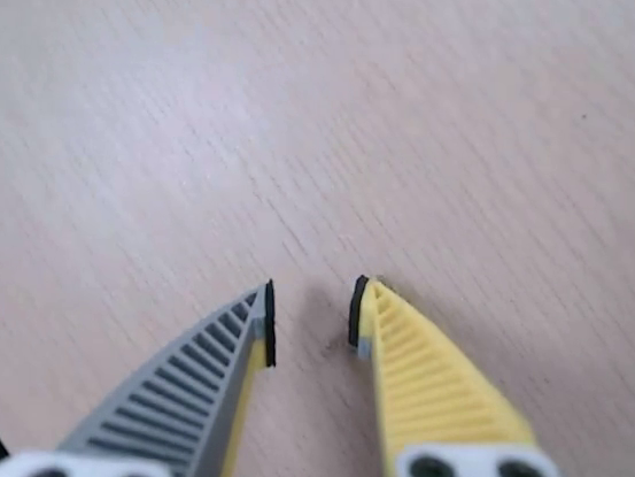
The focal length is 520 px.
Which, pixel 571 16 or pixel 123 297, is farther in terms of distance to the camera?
pixel 123 297

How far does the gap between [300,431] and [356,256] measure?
48 millimetres

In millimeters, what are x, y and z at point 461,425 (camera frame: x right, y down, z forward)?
(23, 30, 87)

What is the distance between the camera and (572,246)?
123 millimetres

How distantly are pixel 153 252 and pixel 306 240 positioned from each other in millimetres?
42

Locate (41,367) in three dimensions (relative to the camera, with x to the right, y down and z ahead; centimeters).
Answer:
(-7.8, 3.6, 14.7)

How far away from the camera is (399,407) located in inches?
3.68

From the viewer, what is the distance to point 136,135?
136 mm

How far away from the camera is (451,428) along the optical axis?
3.44 inches

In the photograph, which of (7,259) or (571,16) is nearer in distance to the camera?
(571,16)

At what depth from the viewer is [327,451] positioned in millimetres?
137

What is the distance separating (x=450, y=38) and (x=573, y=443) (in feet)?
0.326

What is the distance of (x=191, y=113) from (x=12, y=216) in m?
0.060

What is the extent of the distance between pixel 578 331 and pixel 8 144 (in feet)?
0.507

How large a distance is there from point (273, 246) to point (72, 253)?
0.057m

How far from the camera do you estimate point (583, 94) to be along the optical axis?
0.119 m

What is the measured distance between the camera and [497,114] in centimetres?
12.3

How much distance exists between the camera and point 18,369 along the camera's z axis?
14.9cm

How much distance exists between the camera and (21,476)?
7.0cm

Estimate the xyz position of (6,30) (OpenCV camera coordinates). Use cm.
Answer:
(-8.5, -5.7, 13.9)

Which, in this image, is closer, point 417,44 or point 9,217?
point 417,44
